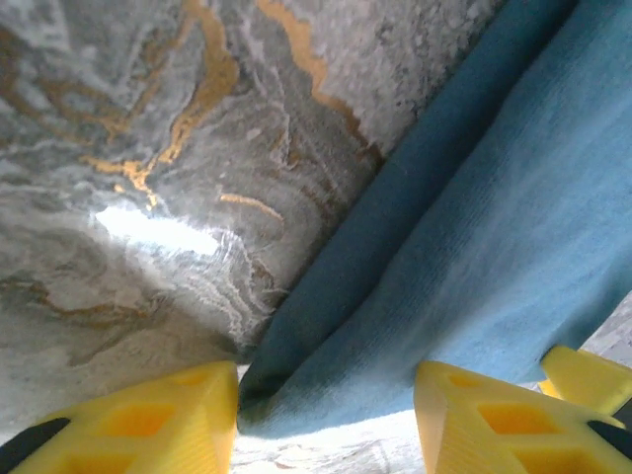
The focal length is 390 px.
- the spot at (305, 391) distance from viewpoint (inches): 3
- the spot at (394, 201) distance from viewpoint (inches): 3
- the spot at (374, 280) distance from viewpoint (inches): 3
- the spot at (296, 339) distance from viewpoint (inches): 3
